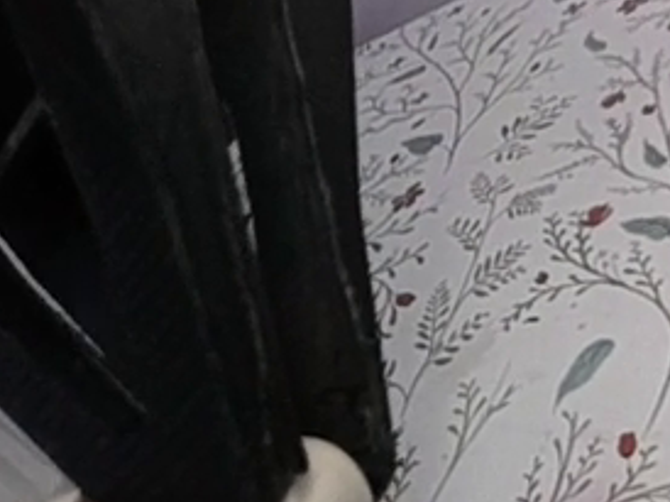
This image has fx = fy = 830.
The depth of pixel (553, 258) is 28 centimetres.
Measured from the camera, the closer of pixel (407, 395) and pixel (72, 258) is pixel (72, 258).
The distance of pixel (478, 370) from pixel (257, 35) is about 18 centimetres.
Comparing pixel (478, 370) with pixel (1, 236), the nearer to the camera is pixel (1, 236).
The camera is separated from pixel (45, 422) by 8 centimetres.
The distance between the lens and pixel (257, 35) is 10 centimetres.
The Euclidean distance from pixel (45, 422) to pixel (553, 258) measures 23 centimetres.
